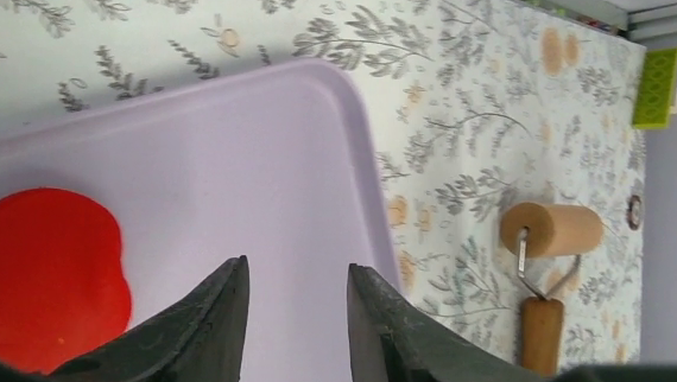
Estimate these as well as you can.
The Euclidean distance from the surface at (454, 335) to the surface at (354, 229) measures 17.4 cm.
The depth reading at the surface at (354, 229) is 26.6 cm.
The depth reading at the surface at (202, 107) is 20.2 cm.
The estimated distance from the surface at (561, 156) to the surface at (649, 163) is 25.3 cm.
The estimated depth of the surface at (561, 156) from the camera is 45.3 cm.
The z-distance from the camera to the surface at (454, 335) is 9.3 cm.
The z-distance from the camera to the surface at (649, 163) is 63.2 cm.
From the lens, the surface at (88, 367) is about 6.9 cm away.
